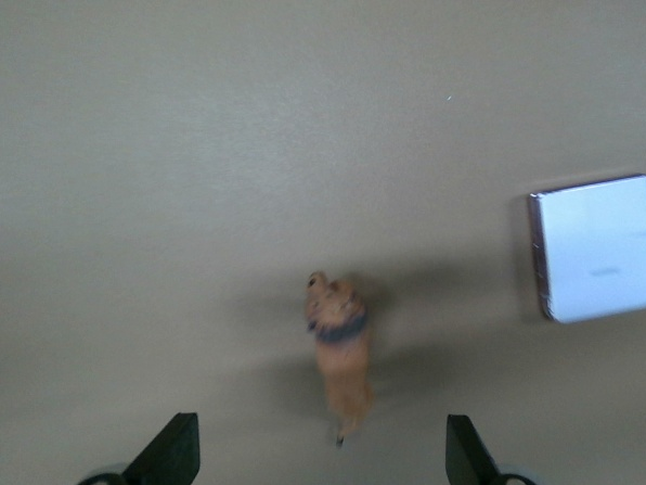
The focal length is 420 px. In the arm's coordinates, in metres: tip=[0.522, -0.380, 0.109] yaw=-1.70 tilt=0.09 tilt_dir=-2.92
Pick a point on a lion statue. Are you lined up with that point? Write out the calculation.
Lion statue: pixel (341, 354)
Going straight down, the gripper lands at: (327, 358)
Gap right in the image ≈ 0.008 m
Gap up in the image ≈ 0.003 m
Image right, in the arm's axes = (cos(yaw), sin(yaw)) = (cos(-1.70), sin(-1.70)) = (-0.129, -0.992)
Image up, in the arm's axes = (-sin(yaw), cos(yaw)) = (0.992, -0.129)
Move = gap right × image right + gap up × image up = 0.008 × (-0.129, -0.992) + 0.003 × (0.992, -0.129) = (0.002, -0.008) m
Goal = tip + move = (0.522, -0.380) + (0.002, -0.008) = (0.524, -0.388) m
Distance to move = √(0.002² + (-0.008)²) = 0.008 m
Lined up (within 0.02 m)? 0.008 < 0.02, so yes
